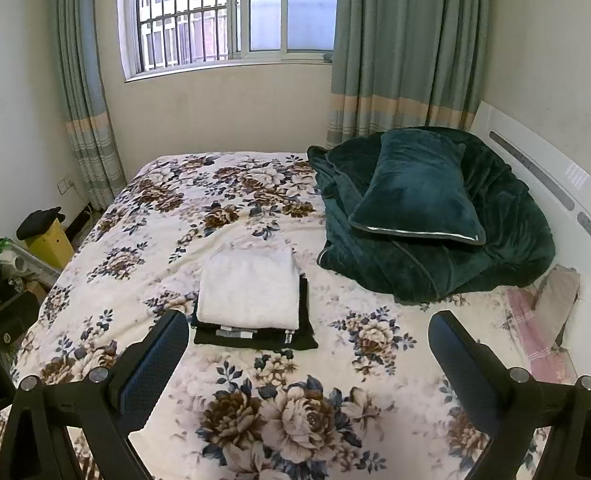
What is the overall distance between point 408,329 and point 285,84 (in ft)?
4.627

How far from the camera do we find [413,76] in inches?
51.69

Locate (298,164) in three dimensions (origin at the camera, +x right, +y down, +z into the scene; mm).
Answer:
(15, -375, 1411)

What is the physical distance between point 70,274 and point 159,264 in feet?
1.386

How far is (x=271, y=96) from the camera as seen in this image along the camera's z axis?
60.28 inches

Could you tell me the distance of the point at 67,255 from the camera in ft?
4.528

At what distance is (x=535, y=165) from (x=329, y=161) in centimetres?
93.4

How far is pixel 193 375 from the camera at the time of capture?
2.076ft

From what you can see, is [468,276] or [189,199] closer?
[468,276]

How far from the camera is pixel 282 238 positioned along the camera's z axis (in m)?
1.022

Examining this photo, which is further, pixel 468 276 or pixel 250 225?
pixel 250 225

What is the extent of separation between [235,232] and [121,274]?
1.477 ft

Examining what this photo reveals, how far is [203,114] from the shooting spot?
160.2 centimetres

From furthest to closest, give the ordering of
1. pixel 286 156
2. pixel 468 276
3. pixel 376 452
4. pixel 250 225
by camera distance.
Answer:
pixel 286 156 → pixel 250 225 → pixel 468 276 → pixel 376 452

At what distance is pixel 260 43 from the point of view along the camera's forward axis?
145.7 cm

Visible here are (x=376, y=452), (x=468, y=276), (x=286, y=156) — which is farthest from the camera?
(x=286, y=156)

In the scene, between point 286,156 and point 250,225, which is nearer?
point 250,225

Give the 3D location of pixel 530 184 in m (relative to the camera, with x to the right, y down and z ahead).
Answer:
(0.987, -0.219, 0.901)

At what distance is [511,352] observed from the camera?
0.635 metres

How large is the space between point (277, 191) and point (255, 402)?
879 mm

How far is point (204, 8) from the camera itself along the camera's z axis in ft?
4.405

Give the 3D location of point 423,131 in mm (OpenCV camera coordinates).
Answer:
(568, -477, 1131)

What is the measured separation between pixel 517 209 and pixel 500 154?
53.5 centimetres
